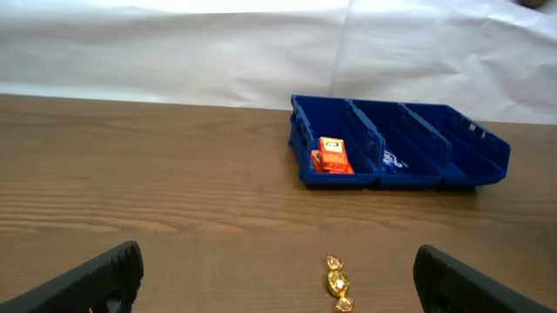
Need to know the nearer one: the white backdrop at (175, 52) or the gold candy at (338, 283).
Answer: the gold candy
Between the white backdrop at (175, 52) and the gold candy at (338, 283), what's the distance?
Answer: approximately 0.493 metres
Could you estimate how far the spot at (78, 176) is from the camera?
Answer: approximately 0.372 metres
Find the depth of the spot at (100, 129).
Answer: approximately 0.476 metres
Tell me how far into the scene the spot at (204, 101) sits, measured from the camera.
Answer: approximately 0.602 metres
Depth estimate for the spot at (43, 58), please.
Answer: approximately 0.528 metres
